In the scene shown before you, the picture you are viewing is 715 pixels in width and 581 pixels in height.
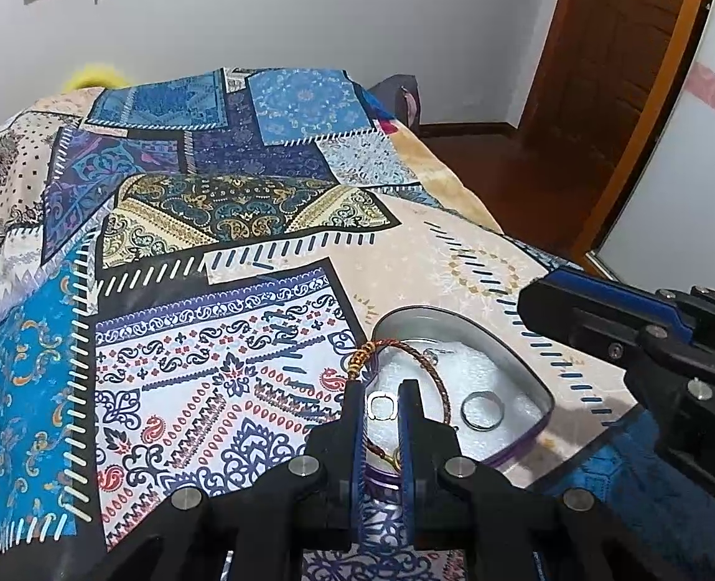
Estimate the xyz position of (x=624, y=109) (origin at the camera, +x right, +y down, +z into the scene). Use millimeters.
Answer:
(1206, -845, 1296)

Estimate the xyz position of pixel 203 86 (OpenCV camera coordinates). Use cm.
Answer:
(-30.6, -39.4, 62.7)

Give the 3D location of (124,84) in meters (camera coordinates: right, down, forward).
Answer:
(-0.801, -0.695, 0.982)

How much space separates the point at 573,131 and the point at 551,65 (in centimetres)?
38.8

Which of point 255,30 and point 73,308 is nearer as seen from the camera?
point 73,308

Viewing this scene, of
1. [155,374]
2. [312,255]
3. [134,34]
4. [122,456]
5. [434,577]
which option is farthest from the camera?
[134,34]

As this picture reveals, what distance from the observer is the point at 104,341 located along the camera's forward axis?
205mm

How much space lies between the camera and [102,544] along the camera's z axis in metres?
0.116

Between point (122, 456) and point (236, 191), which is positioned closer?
point (122, 456)

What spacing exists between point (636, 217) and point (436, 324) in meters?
1.133

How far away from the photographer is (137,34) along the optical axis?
2.910 feet

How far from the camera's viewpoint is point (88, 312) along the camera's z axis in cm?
21.3

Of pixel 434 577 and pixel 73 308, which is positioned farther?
pixel 73 308

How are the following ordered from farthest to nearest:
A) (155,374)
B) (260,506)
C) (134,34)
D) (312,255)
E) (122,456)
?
(134,34), (312,255), (155,374), (122,456), (260,506)

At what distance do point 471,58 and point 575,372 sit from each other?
6.088 feet

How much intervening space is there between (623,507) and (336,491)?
16.9cm

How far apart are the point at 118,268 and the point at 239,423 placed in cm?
14.3

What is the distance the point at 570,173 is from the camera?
67.45 inches

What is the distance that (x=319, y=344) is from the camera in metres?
0.225

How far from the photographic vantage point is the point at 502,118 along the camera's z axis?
1.974 meters

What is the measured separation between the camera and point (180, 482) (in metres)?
0.160

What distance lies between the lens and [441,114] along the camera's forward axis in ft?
5.813

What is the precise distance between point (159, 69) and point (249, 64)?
13.09 inches
